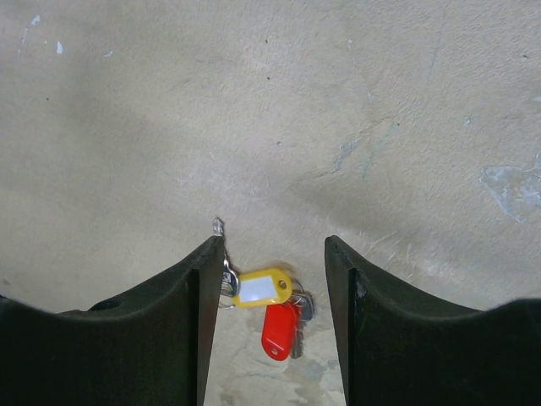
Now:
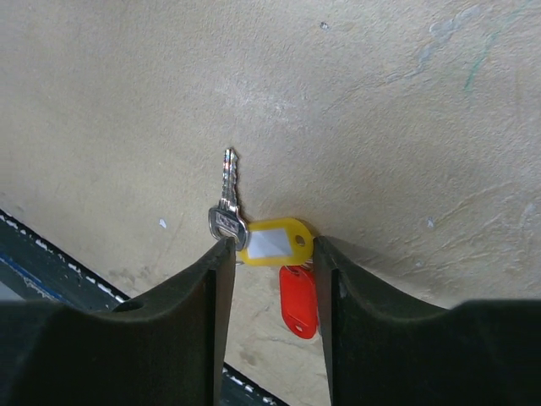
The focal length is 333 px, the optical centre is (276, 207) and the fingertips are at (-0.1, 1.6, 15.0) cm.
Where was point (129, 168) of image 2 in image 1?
[130, 238]
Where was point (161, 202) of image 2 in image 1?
[156, 264]
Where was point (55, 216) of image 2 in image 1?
[47, 285]
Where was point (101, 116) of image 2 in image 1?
[110, 199]
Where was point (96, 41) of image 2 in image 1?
[115, 147]
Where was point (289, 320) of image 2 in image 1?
[268, 346]
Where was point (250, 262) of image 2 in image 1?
[241, 305]
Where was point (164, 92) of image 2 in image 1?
[167, 182]
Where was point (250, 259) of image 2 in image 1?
[241, 302]
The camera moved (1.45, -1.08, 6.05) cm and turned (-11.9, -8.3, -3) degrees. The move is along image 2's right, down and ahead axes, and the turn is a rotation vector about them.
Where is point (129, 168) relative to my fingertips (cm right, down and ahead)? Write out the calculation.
Same point in image 1: (130, 238)
Lens distortion: small
Without the rotation = (130, 238) rotated by (11.9, 8.3, 3) degrees = (184, 163)
Parallax in x = 184 - 129 = 55 px
Pixels from centre = 184 - 276 = -92 px
Depth = (focal length * move right - pixels from centre * move ahead) / parallax = (333 * 1.45 - (-92) * 6.05) / 55 = (482.85 - (-556.6)) / 55 = 1039.45 / 55 = 18.9 cm
Right of the camera = (x - centre x) * depth / focal length = (129 - 276) * 18.9 / 333 = -8.3 cm
Down from the camera = (y - centre y) * depth / focal length = (168 - 207) * 18.9 / 333 = -2.2 cm
Offset = (right, down, depth) - fingertips = (-8.3, -2.2, 18.9) - (-0.1, 1.6, 15.0) = (-8.2, -3.8, 3.9) cm
If I closed now, would that point be between the fingertips? no
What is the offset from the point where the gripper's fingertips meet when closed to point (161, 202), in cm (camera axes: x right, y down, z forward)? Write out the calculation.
Same point in image 1: (156, 264)
Lens distortion: small
Without the rotation = (156, 264) rotated by (11.9, 8.3, 3) degrees = (208, 189)
Parallax in x = 208 - 161 = 47 px
Pixels from centre = 208 - 276 = -68 px
Depth = (focal length * move right - pixels from centre * move ahead) / parallax = (333 * 1.45 - (-68) * 6.05) / 47 = (482.85 - (-411.4)) / 47 = 894.25 / 47 = 19.0 cm
Right of the camera = (x - centre x) * depth / focal length = (161 - 276) * 19.0 / 333 = -6.6 cm
Down from the camera = (y - centre y) * depth / focal length = (202 - 207) * 19.0 / 333 = -0.3 cm
Offset = (right, down, depth) - fingertips = (-6.6, -0.3, 19.0) - (-0.1, 1.6, 15.0) = (-6.5, -1.9, 4.0) cm
If I closed now, would that point be between the fingertips? no
